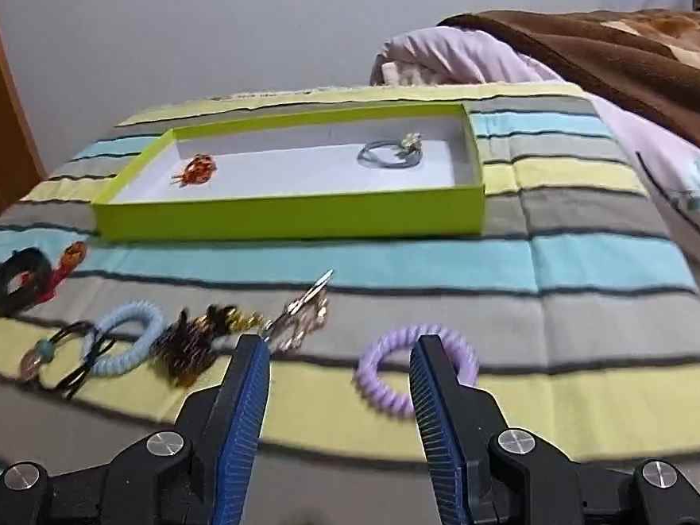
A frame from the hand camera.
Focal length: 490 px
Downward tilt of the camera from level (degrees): 37 deg
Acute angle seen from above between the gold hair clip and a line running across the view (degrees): 47 deg
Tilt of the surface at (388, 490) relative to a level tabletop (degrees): 0 deg
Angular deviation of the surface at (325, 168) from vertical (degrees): 89 deg
